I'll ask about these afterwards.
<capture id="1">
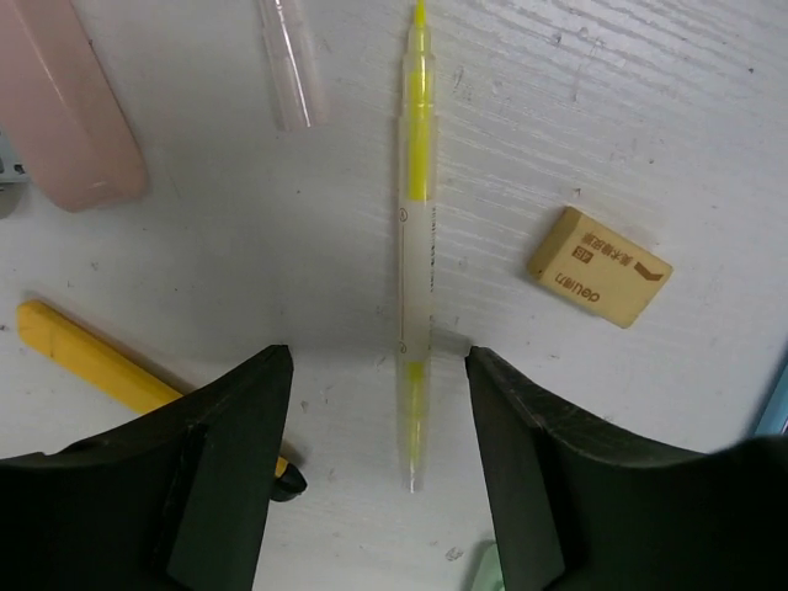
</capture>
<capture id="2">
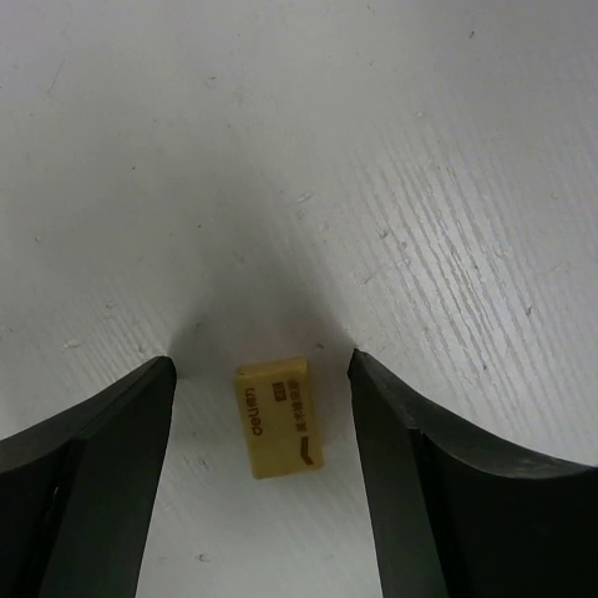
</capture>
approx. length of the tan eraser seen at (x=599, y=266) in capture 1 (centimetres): 3
